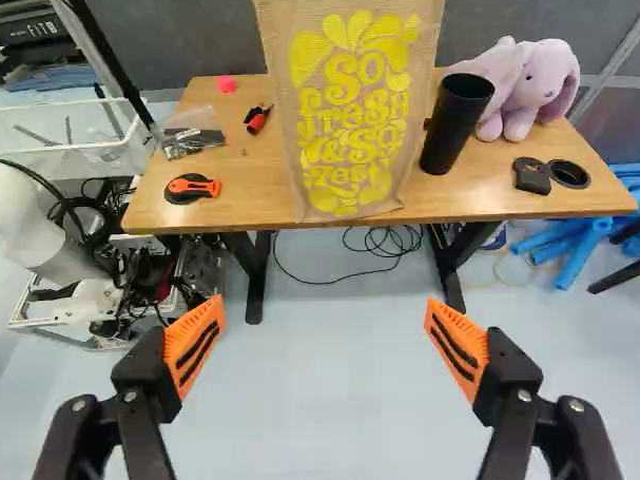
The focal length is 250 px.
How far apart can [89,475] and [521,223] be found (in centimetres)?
169.5

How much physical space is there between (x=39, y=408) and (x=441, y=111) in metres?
1.597

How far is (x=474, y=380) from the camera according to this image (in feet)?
0.388

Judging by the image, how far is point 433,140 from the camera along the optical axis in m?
0.504

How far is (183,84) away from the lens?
0.878 metres

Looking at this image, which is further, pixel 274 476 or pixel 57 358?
pixel 57 358

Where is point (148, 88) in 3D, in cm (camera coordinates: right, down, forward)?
(-58.6, -51.5, 87.9)

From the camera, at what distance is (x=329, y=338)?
40.30 inches

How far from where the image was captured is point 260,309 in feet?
3.562

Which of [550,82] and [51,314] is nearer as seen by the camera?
[550,82]

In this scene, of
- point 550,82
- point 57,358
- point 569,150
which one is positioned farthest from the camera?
point 57,358

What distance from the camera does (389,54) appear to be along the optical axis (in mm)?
306

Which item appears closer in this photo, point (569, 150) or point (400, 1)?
point (400, 1)

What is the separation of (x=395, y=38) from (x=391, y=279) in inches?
39.30

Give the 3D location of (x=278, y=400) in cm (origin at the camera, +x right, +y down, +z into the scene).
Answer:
(-15.3, 59.0, 90.1)

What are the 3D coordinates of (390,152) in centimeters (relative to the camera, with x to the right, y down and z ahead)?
(10.8, -13.4, 39.7)

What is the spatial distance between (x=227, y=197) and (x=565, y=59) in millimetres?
732

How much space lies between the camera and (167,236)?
0.781m

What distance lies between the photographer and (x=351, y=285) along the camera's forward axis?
115.6 cm

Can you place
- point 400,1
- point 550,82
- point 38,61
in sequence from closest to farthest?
point 400,1 < point 550,82 < point 38,61

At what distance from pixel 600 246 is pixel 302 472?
67.19 inches

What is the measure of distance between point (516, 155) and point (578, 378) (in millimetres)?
953

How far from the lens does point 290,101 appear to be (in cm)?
33.1
